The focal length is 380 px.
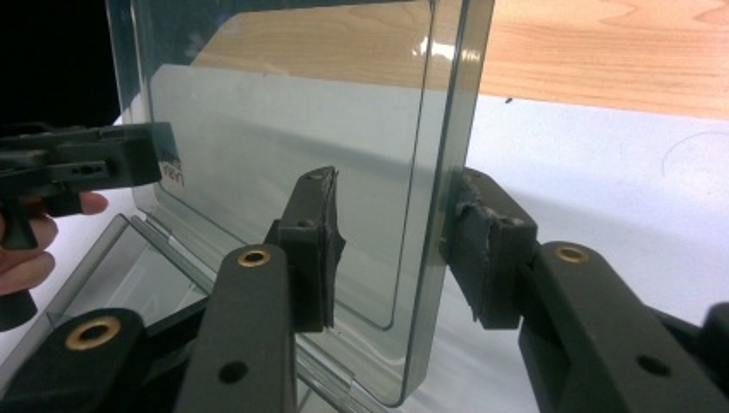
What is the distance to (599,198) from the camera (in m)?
0.139

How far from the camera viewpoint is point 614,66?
0.187 meters

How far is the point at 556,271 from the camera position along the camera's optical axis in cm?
6.9

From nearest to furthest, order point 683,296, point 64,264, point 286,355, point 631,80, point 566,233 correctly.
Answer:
point 286,355, point 683,296, point 566,233, point 631,80, point 64,264

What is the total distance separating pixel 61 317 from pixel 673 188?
0.294 m

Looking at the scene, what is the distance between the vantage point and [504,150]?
168 mm

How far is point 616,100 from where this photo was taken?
17.8 cm

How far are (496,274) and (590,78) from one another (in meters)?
0.162

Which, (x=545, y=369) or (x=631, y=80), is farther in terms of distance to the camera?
(x=631, y=80)

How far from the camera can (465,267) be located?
9.1 centimetres

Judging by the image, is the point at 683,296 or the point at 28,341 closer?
the point at 683,296

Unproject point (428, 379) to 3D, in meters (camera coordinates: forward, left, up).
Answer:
(0.138, -0.024, -0.064)

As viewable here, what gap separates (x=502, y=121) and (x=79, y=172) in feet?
0.663

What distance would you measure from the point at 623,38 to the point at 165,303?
0.275 metres

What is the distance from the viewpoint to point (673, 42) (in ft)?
0.587

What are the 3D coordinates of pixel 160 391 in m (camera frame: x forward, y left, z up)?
(0.060, 0.033, -0.030)

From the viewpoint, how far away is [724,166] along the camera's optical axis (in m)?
0.126
